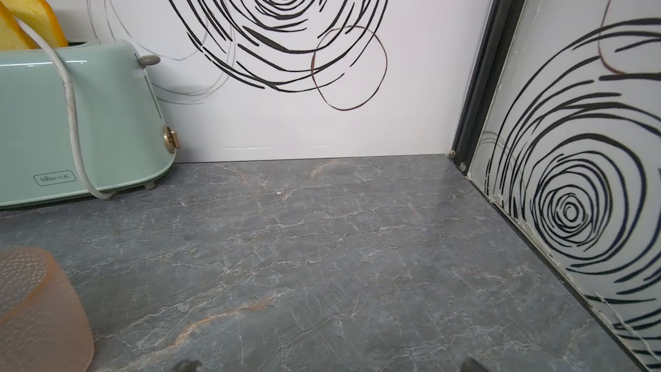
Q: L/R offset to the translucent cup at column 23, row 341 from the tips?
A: left: 17.0 cm
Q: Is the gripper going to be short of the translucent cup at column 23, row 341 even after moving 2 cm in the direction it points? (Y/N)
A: Y
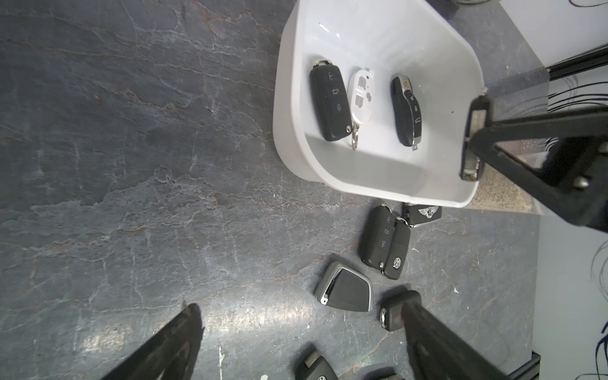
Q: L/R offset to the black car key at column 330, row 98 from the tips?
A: right: 2.7 cm
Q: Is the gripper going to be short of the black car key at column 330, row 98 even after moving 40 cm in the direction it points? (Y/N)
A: N
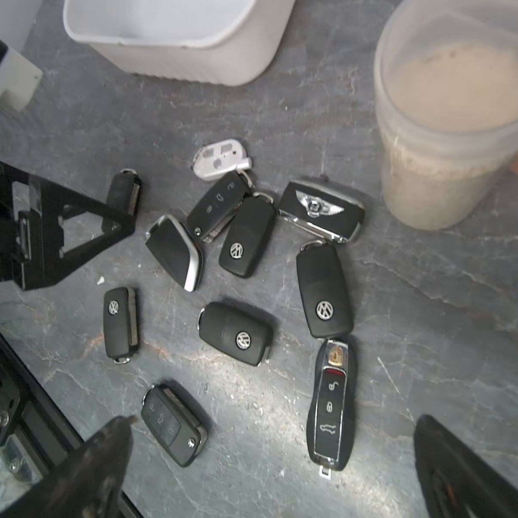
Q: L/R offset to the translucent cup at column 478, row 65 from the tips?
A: right: 8.1 cm
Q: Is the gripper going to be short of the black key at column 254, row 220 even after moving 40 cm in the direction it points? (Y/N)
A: N
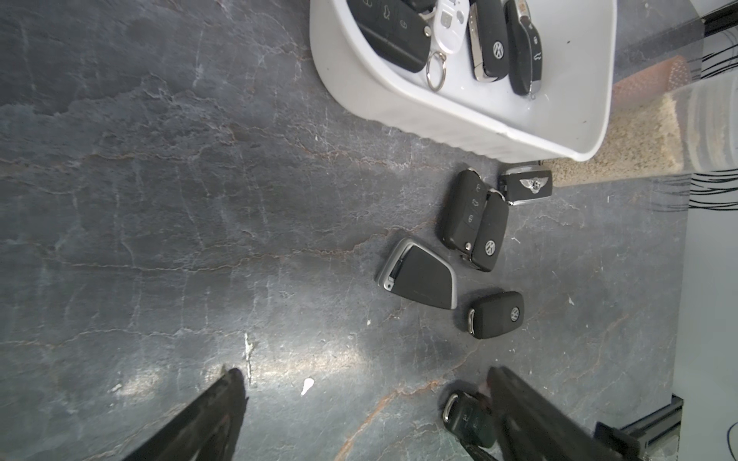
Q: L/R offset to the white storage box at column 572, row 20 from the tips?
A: right: 18.2 cm
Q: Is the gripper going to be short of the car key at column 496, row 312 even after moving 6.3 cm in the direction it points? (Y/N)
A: Y
